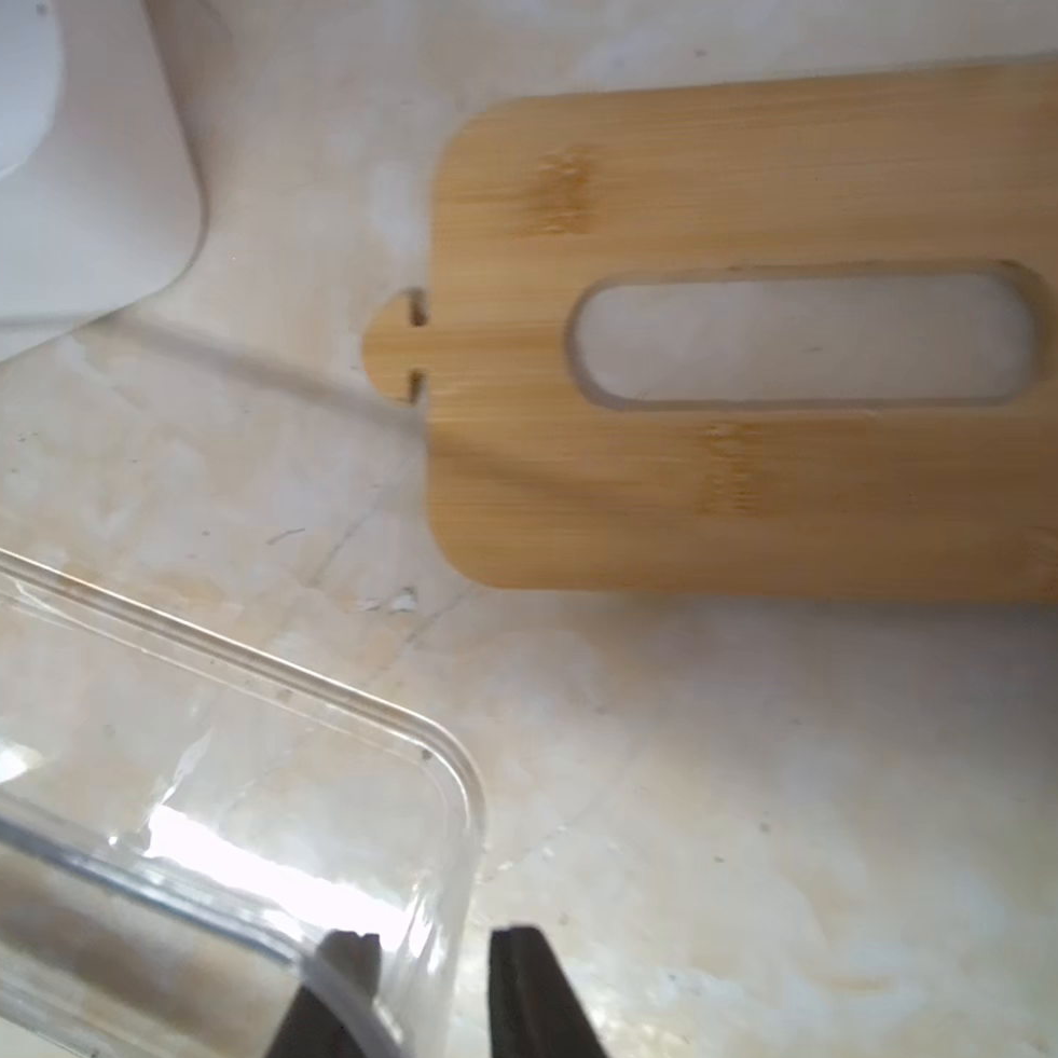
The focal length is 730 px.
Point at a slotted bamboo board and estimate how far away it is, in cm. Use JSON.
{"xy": [1054, 175], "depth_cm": 16.3}
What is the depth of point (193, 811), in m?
0.195
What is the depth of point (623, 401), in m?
0.178
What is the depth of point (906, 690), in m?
0.168
